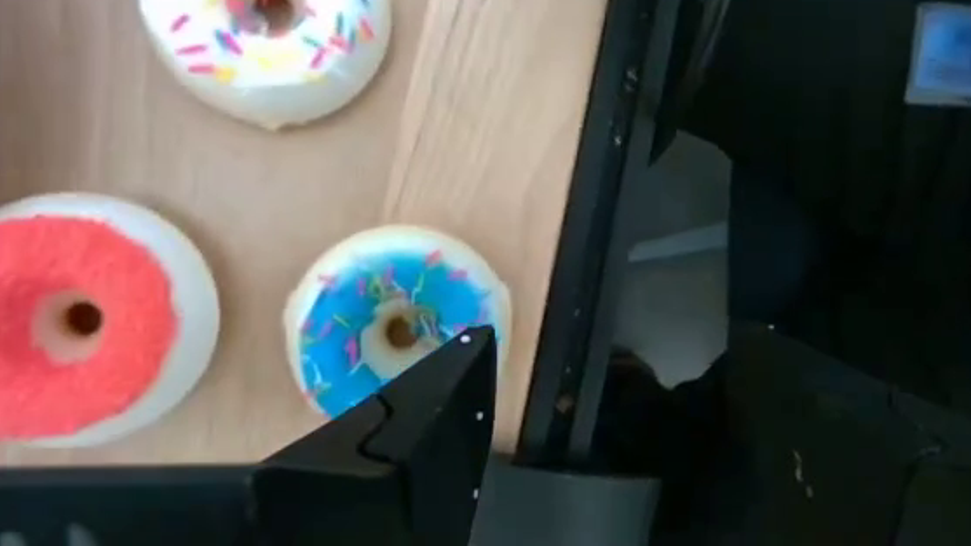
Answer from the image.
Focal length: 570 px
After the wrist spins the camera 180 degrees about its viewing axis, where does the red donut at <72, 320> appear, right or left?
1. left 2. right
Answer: 2. right
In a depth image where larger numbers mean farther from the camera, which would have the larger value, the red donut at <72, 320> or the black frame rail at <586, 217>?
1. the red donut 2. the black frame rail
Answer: 2. the black frame rail
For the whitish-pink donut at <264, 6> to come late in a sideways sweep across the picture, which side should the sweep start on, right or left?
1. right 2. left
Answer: 1. right
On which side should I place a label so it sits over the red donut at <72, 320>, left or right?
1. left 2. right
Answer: 1. left
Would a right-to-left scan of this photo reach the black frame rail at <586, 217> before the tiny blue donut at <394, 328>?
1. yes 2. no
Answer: 1. yes
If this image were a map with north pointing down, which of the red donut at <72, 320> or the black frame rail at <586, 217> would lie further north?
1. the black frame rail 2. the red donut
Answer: 2. the red donut
